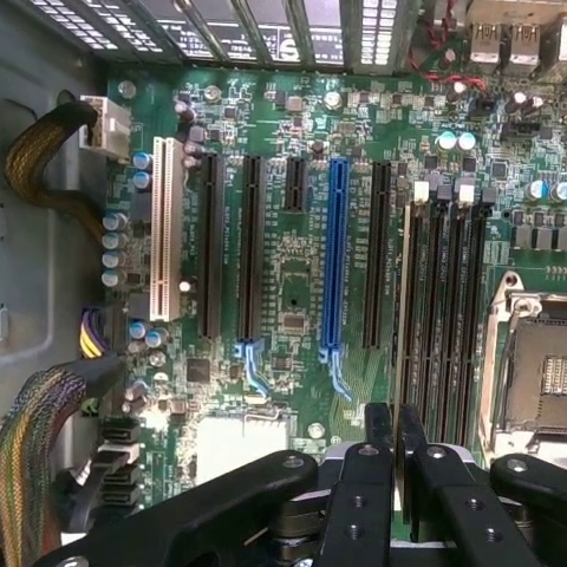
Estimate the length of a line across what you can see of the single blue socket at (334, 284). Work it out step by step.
Physical size ≈ 10.6 cm
Edges: (334, 386), (335, 158)
Size in pixels = √((335 - 334)² + (386 - 158)²) = 228 px
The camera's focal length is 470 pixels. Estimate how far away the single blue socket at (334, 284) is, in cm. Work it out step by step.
Distance from the camera = focal length · physical size / size in pixels = 470 · 10.6 / 228 = 21.9 cm
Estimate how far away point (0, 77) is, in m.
0.168
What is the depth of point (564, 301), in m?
0.230
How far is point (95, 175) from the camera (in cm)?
22.1
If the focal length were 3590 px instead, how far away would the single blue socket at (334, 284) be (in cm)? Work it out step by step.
Distance from the camera = focal length · physical size / size in pixels = 3590 · 10.6 / 228 = 166.9 cm
